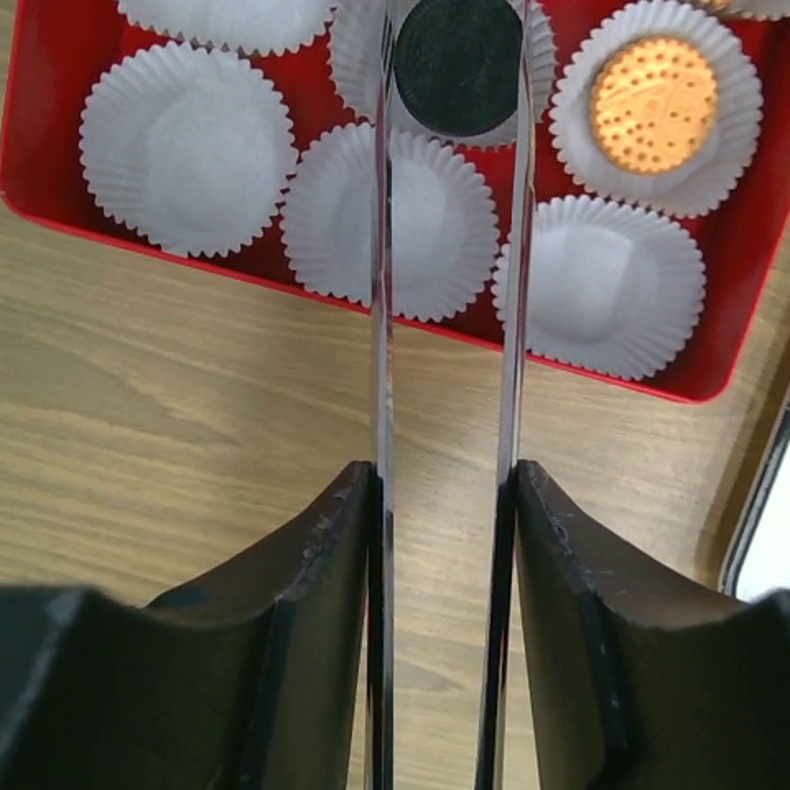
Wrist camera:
Horizontally in the photo, is the path from the red box at pixel (68, 41) to the orange cookie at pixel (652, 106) to the right or to the left?
right
Taking the paper cup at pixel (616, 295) as the fixed target, in which direction, right or left, must the red box at pixel (68, 41) travel within the frame?
right
Based on the image, is the orange cookie less than 30 millimeters across?
No
is the paper cup down or up from the red box at pixel (68, 41) in the photo? one word answer
down
Direction in the image for moving the paper cup to the orange cookie? Answer up or down.
up
